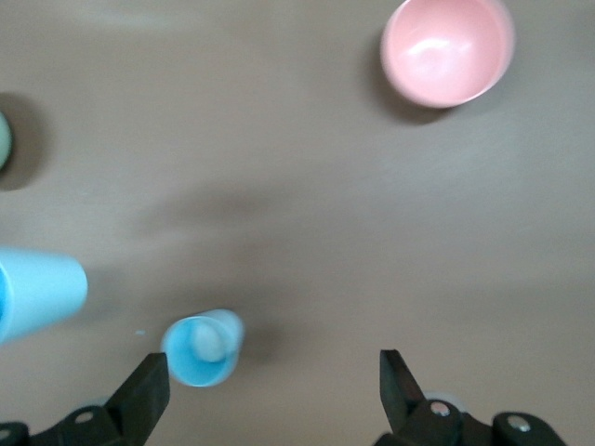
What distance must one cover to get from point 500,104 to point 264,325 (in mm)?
403

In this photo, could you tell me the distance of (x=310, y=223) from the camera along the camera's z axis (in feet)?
1.498

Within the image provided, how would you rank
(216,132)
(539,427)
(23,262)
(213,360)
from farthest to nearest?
(216,132) → (213,360) → (23,262) → (539,427)

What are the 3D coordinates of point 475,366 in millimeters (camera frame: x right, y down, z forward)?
(218, 177, 444)

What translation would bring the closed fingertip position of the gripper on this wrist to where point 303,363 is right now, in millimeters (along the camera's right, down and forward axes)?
(16, 118, 295)

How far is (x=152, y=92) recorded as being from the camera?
18.44 inches

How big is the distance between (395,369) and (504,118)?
41.8cm

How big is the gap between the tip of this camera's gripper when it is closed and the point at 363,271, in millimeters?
302

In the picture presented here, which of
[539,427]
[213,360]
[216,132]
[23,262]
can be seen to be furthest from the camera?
[216,132]

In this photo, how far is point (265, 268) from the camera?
0.461 m

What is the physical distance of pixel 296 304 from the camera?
459 mm

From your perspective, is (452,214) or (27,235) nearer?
(452,214)

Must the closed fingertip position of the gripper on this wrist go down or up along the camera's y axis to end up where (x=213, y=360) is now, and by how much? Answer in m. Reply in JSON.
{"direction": "down", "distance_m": 0.101}

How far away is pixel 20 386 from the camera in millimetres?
486

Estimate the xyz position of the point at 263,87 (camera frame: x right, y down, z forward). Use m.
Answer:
(-0.046, -0.175, 0.458)

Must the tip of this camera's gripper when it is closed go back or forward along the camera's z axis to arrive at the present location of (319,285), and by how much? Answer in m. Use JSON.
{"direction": "forward", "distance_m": 0.293}

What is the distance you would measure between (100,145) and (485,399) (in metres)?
0.592

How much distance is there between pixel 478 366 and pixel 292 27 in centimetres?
48.6

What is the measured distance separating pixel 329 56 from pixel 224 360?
390 mm

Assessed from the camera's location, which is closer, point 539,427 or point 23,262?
point 539,427

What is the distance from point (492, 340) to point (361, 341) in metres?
0.161

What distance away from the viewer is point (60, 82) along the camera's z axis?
477mm

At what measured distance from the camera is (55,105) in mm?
478

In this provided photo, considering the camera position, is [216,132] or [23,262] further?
[216,132]

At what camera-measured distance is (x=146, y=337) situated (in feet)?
1.551

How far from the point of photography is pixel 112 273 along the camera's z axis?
47.5cm

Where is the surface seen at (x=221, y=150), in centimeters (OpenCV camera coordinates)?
(-10.1, -9.6, 46.3)
